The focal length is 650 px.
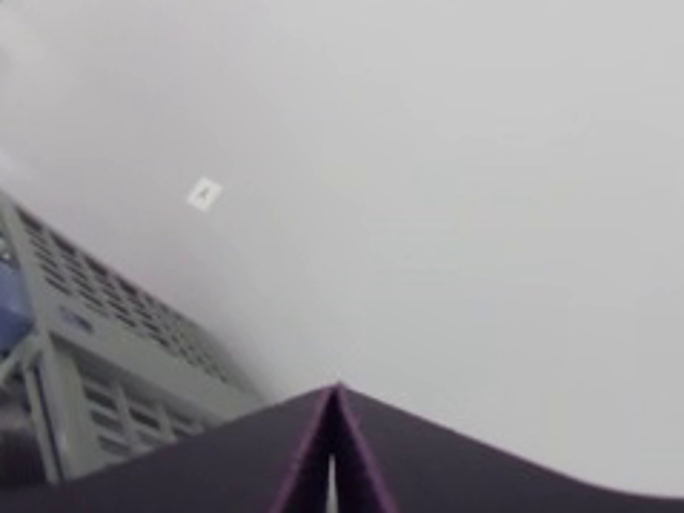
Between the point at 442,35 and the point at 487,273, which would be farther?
the point at 442,35

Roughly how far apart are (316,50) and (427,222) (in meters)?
0.129

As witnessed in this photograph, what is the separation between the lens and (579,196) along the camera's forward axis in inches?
8.32

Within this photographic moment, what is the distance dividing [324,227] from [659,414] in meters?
0.147

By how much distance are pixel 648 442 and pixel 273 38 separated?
10.89 inches

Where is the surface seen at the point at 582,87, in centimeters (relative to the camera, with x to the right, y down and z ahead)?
(9.1, -6.4, 23.0)

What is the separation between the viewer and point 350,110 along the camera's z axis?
285mm

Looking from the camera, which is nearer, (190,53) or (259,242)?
(259,242)

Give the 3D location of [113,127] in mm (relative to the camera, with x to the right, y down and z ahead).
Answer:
(-144, -80, 386)

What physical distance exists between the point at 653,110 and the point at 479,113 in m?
0.069

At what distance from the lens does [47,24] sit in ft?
1.833

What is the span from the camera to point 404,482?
0.061m

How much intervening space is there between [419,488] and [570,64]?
0.219 m

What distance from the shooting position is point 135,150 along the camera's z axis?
0.359 metres

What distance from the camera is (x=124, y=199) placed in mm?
340

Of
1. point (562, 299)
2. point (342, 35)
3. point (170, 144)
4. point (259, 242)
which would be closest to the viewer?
point (562, 299)

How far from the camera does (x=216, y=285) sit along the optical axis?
0.906ft

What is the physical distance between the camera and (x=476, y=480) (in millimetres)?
62

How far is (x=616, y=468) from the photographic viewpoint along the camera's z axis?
0.546 feet

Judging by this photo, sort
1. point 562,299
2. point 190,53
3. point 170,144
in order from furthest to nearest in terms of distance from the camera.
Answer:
point 190,53 > point 170,144 > point 562,299

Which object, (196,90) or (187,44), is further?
(187,44)

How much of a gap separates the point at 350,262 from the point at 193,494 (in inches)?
7.53

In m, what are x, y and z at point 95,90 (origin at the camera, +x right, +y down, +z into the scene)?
(-0.174, -0.116, 0.426)
